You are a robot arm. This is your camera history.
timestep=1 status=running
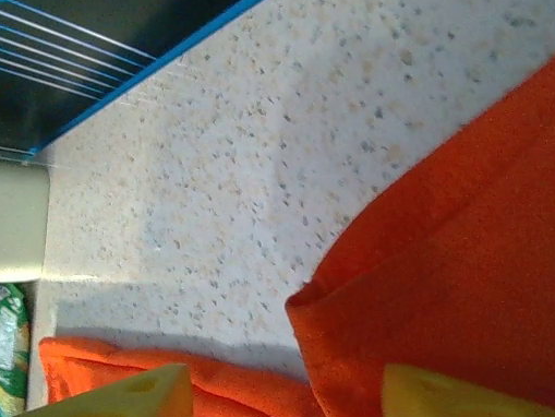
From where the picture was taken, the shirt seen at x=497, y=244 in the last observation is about 9.9 centimetres away.
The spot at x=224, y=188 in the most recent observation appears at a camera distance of 19.2 centimetres.
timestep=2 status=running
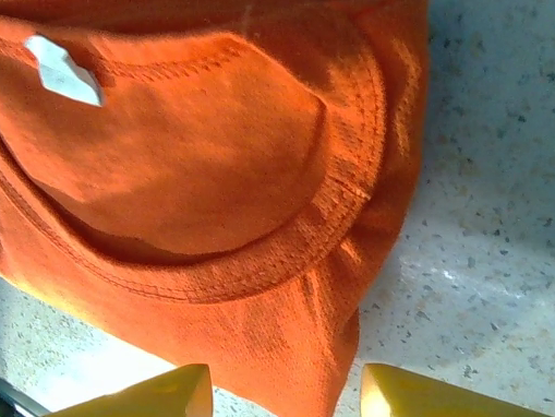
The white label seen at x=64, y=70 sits 12.0 centimetres from the camera.
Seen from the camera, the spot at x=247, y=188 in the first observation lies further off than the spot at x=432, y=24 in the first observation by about 5.8 centimetres.
